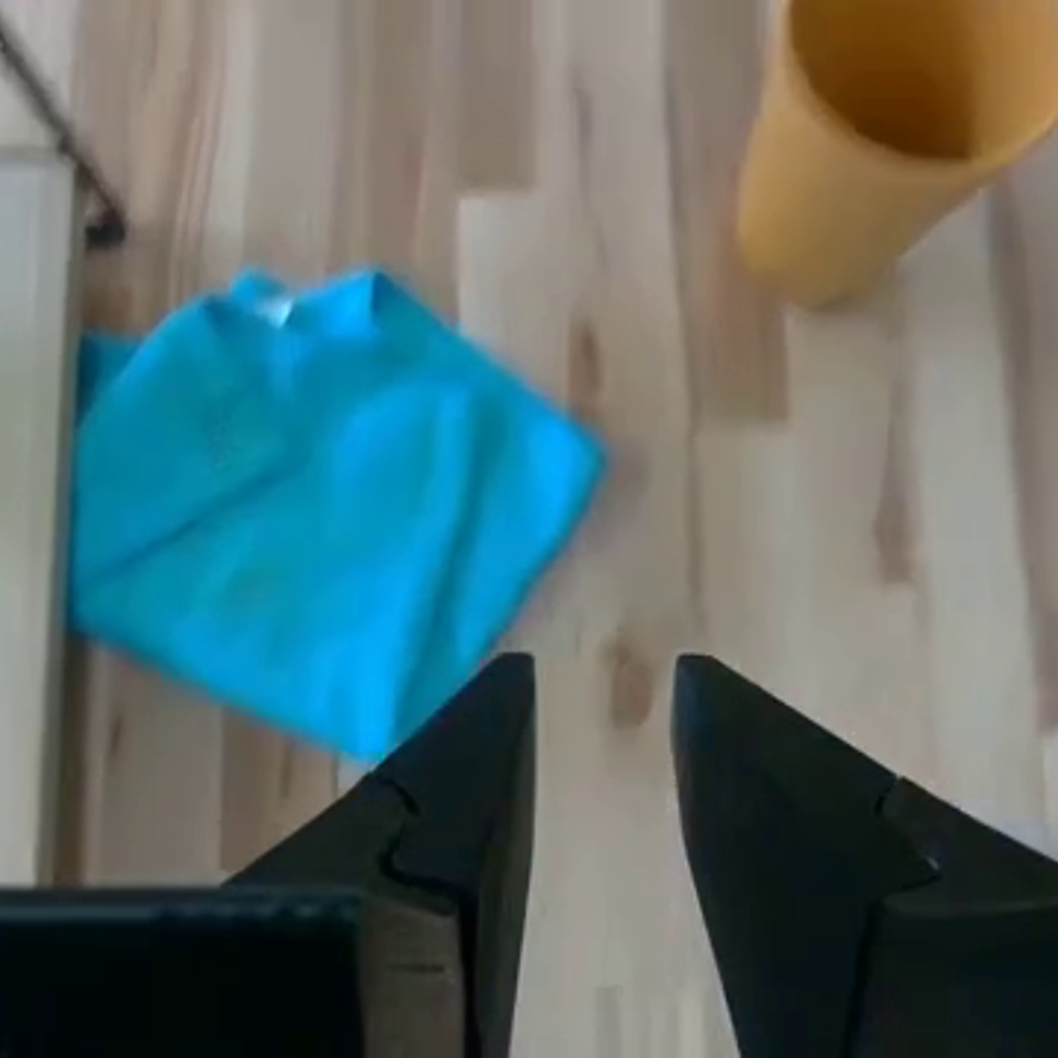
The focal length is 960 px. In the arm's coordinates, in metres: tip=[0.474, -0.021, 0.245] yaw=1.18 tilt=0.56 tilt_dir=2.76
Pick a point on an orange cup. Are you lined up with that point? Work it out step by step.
Orange cup: pixel (915, 92)
Going straight down, the gripper lands at: (566, 734)
Offset right in the picture ≈ 0.124 m
Offset up in the picture ≈ 0.222 m
Picture right, in the arm's axes = (cos(yaw), sin(yaw)) = (cos(1.18), sin(1.18)) = (0.381, 0.925)
Picture up, in the arm's axes = (-sin(yaw), cos(yaw)) = (-0.925, 0.381)
Move = offset right × picture right + offset up × picture up = 0.124 × (0.381, 0.925) + 0.222 × (-0.925, 0.381) = (-0.158, 0.199) m
New position = tip + move = (0.474, -0.021) + (-0.158, 0.199) = (0.316, 0.178) m
Length of the move = √((-0.158)² + 0.199²) = 0.254 m
Lined up (within 0.02 m)? 0.254 ≥ 0.02, so no
